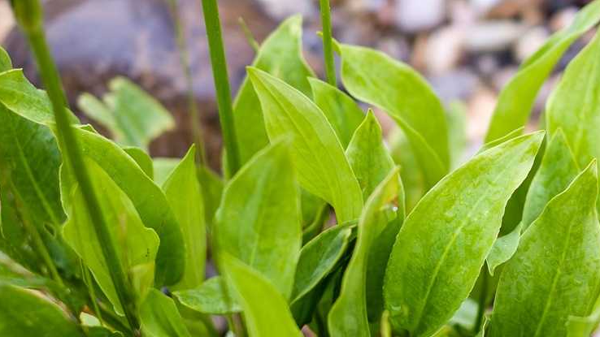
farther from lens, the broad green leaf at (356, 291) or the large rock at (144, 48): large rock
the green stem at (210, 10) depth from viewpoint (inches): 20.9
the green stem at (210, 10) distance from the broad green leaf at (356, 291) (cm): 12.2
